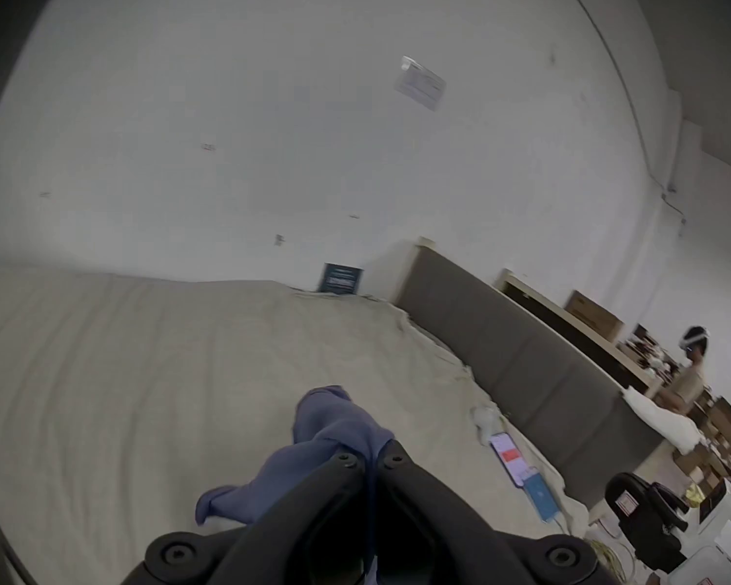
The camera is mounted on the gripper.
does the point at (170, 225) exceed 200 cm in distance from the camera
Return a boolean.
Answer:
False
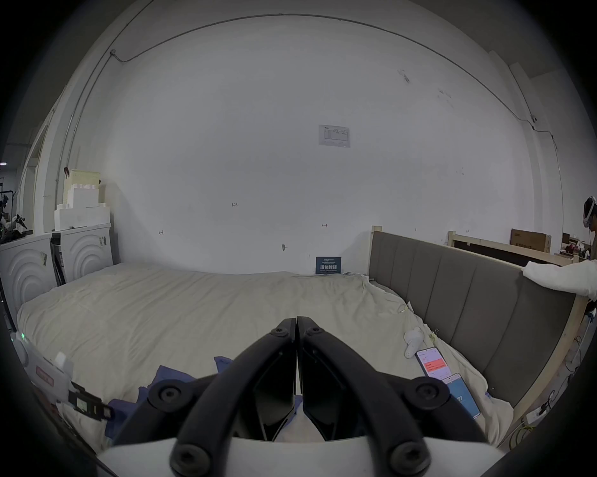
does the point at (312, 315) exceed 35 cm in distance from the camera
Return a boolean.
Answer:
True
